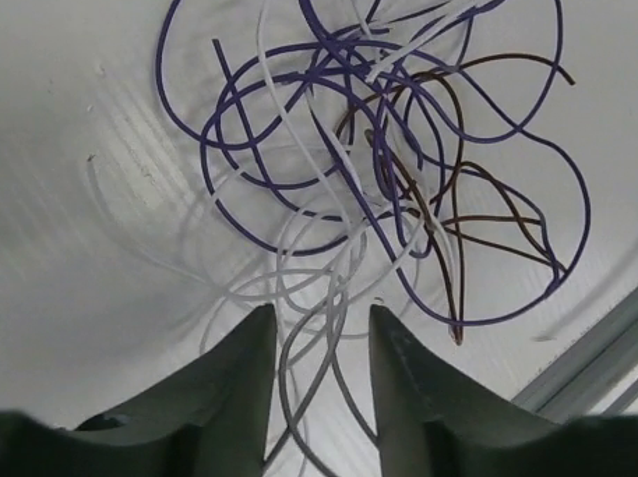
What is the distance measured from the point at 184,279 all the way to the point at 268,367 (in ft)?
0.280

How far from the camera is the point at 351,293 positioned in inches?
8.67

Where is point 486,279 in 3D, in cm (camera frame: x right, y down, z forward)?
(7.5, 1.9, 24.9)

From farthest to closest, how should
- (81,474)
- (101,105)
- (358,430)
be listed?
1. (358,430)
2. (101,105)
3. (81,474)

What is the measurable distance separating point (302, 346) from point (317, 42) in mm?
115

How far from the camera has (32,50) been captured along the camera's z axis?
16.7cm

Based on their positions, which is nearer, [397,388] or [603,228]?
[397,388]

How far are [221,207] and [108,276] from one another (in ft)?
0.147

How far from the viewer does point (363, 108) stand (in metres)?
0.204

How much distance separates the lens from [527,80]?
246mm

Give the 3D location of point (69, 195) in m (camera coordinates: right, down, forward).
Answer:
(-0.081, -0.014, 0.175)

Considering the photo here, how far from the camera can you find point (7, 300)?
0.560ft

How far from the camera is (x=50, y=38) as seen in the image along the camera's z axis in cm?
16.9

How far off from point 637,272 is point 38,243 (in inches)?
11.31

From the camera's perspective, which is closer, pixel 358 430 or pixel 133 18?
pixel 133 18

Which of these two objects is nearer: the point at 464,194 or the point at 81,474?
the point at 81,474

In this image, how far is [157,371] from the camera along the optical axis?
0.192 metres

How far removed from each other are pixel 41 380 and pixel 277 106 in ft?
0.403

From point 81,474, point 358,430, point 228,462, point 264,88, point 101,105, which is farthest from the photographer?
point 358,430

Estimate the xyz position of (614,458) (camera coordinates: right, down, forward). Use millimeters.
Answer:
(17, 13, 31)

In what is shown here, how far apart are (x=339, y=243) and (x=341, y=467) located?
0.315ft

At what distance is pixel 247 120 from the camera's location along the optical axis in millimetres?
196

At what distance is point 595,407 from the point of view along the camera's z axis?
0.951 ft
